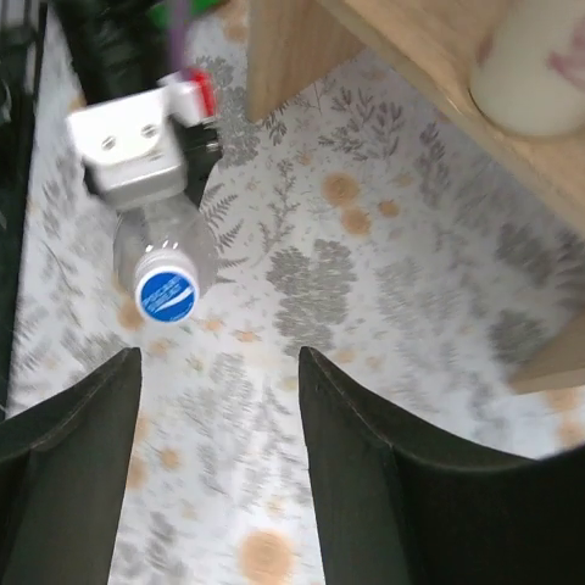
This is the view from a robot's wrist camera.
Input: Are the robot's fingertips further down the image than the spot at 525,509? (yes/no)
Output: no
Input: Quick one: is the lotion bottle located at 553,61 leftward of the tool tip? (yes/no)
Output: no
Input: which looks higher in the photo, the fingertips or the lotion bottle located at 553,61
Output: the lotion bottle located at 553,61
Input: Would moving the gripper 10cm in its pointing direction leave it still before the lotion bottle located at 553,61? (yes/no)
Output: yes
